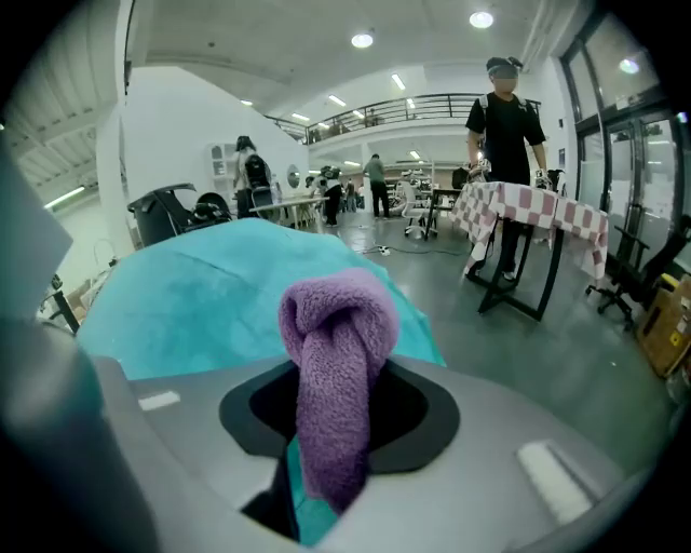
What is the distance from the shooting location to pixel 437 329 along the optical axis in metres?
0.820

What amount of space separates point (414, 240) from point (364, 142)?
4.191 meters

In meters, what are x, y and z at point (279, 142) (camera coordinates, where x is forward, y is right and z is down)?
(2.973, -1.434, -2.897)

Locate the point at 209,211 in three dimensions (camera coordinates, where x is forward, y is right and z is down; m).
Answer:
(0.927, -0.936, -0.422)

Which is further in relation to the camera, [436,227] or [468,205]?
[436,227]

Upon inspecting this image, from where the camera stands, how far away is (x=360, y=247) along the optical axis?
210.1cm

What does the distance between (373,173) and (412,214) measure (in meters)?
1.959

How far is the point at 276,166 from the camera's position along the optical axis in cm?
311.3

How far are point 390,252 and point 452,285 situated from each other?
2.802 ft

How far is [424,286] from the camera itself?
3.952ft

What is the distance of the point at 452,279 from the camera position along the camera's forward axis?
4.107 ft

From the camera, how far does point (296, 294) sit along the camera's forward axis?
8.3cm

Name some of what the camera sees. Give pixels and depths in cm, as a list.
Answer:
- soft purple terry cloth [335, 347]: 8.3 cm

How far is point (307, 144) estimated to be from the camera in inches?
216.05

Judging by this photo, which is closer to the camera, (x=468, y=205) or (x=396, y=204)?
(x=468, y=205)

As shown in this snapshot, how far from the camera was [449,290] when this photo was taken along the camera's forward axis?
1.128 m

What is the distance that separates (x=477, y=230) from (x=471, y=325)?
54.6cm

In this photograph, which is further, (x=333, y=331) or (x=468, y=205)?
(x=468, y=205)
